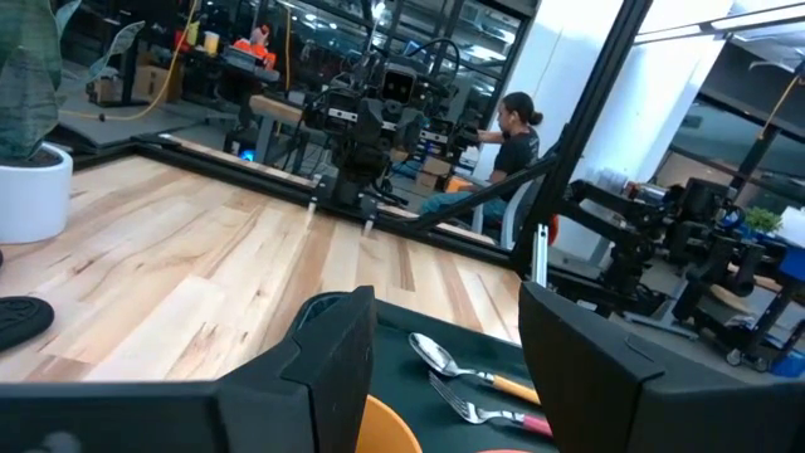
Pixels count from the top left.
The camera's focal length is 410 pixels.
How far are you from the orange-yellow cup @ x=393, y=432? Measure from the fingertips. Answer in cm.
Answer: 11.2 centimetres from the fingertips.
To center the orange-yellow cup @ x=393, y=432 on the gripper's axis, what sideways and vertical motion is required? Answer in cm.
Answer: The gripper should go 1.7 centimetres to the left and 9.9 centimetres down.
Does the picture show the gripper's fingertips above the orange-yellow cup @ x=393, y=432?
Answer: Yes.
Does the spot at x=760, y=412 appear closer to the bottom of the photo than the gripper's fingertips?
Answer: Yes.
